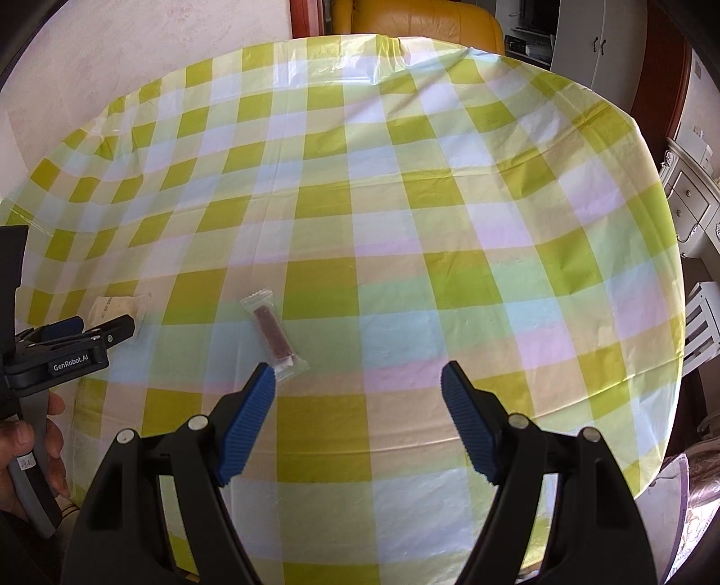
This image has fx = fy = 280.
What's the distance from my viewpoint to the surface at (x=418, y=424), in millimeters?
152 mm.
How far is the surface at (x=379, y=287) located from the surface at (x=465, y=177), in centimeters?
Looks like 16.9 cm.
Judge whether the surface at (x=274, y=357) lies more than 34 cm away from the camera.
No
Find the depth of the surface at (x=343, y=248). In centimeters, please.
23.3 cm or so.
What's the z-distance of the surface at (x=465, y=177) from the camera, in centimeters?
26.6 cm from the camera.
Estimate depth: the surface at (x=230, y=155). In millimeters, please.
Roughly 324 mm from the viewpoint.
